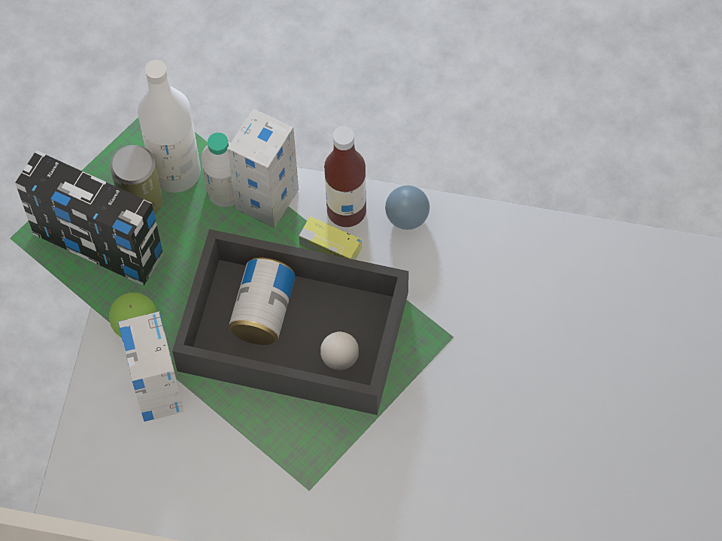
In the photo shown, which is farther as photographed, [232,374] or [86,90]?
[86,90]

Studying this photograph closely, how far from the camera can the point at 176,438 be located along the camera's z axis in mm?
2964

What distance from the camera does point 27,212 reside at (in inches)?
119.45

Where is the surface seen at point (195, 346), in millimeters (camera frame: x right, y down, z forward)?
(-242, 112, 3020)

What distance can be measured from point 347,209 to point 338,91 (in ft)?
3.697

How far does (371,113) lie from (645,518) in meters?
1.438

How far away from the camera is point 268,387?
297.8 cm

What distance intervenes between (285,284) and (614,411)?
0.509 metres

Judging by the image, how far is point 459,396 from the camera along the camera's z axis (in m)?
2.987

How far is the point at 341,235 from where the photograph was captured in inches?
120.56

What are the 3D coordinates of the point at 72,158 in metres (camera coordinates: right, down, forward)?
(-0.572, -0.221, 4.087)

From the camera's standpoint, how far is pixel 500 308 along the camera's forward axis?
3.046 metres

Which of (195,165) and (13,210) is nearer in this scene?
(195,165)

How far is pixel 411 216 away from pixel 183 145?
35.1 centimetres

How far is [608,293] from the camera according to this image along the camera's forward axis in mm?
3054

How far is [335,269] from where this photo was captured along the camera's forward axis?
9.881 ft

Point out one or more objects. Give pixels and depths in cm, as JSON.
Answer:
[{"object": "box", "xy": [90, 217], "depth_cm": 292.8}]
